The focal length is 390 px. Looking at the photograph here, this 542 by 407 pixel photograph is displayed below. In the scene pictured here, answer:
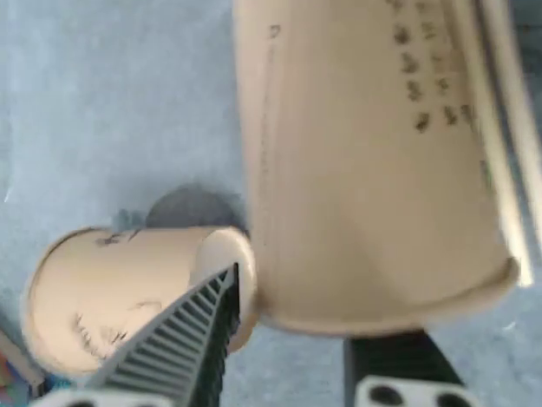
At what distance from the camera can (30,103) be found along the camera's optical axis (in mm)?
259

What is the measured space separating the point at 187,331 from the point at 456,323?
0.112 m

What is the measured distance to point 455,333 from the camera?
15.6 centimetres

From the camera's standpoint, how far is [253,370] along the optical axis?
0.744 feet

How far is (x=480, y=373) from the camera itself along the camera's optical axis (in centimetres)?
15.6

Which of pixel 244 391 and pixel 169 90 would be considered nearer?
pixel 169 90

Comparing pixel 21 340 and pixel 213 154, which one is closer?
pixel 213 154

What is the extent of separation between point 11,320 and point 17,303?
0.119 ft

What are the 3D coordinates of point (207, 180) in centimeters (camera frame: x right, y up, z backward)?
(-3.2, 1.2, -19.9)

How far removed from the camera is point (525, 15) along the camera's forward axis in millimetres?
113

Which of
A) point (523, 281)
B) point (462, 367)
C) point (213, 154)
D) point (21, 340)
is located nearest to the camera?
point (523, 281)

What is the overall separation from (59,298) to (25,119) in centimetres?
15.4

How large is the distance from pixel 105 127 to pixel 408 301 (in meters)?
0.199

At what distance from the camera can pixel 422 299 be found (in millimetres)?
88

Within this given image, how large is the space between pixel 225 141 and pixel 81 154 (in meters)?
0.115

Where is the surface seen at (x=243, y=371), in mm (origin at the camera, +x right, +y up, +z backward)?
(-16, -99, -232)

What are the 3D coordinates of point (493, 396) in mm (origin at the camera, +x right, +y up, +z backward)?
(88, -77, -156)

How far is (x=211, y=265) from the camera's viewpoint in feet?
0.520

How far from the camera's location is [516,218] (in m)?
0.128

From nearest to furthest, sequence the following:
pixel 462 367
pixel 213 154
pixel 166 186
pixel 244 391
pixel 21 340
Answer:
pixel 462 367 → pixel 213 154 → pixel 166 186 → pixel 244 391 → pixel 21 340

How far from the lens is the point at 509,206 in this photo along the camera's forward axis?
0.128 m

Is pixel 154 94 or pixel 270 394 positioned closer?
pixel 154 94

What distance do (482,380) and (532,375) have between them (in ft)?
0.060
